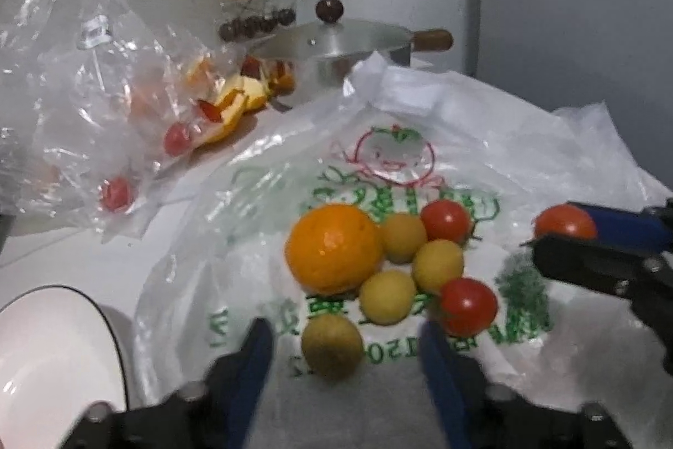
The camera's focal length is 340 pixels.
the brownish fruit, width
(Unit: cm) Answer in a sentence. To fit around the brownish fruit, the fingers should spread 2.6 centimetres.
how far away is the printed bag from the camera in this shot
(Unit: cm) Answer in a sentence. The printed bag has a depth from the camera of 19.3 centimetres.
